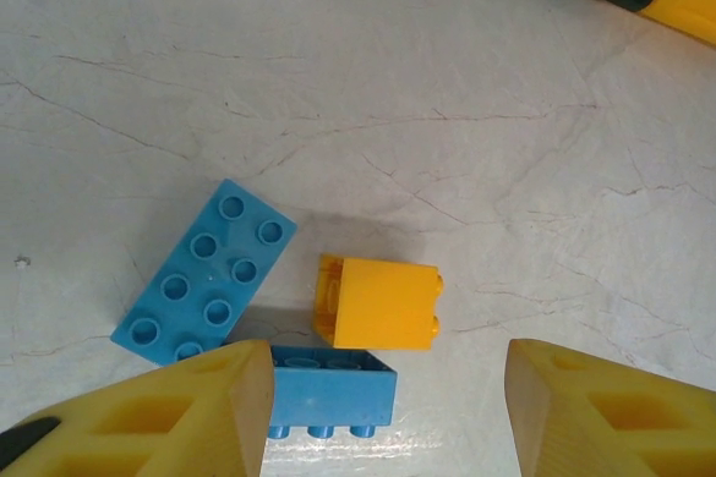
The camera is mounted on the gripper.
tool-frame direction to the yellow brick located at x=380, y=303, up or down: down
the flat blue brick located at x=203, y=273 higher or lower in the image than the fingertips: higher
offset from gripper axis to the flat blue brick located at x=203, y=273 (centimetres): 6.2 left, 2.6 down
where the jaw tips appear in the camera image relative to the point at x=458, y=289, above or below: below
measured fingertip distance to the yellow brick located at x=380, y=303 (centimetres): 8.1
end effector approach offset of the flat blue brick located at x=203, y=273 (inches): 2.6
